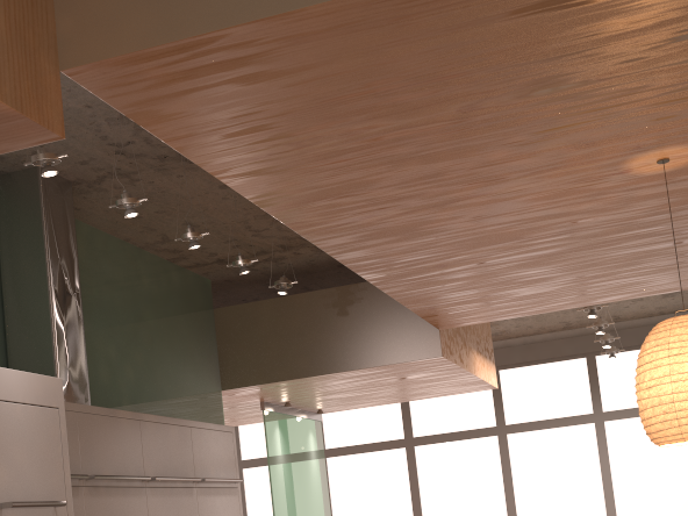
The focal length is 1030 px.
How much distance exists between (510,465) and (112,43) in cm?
872

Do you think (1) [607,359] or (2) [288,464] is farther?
(1) [607,359]

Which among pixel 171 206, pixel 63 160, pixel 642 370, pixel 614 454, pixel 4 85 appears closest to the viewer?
pixel 4 85

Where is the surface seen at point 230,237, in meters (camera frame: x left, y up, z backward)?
(0.68, 0.11, -6.29)

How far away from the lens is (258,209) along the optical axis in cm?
584

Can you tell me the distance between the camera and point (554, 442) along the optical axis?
34.5 ft

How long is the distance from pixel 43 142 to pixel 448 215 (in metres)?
1.95

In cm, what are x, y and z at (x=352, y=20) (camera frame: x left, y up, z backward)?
(-2, 56, -258)

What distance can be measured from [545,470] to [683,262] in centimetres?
548

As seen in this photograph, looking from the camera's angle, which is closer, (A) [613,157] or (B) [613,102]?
(B) [613,102]

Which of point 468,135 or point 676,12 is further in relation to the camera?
point 468,135

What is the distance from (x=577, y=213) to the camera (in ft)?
14.3

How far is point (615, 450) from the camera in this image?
10.3 meters

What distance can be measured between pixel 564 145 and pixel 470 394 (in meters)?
7.59

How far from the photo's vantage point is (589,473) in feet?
33.9

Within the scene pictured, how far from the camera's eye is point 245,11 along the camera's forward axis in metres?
2.55

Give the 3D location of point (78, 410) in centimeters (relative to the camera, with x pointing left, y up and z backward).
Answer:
(119, -68, -457)

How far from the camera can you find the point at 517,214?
429cm

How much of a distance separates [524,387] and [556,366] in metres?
0.39

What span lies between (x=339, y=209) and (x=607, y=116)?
109cm

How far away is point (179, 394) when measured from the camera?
6.39 meters

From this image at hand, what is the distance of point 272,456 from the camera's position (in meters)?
7.75

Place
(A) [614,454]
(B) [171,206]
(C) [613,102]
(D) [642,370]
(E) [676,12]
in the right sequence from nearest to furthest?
(E) [676,12] → (C) [613,102] → (D) [642,370] → (B) [171,206] → (A) [614,454]
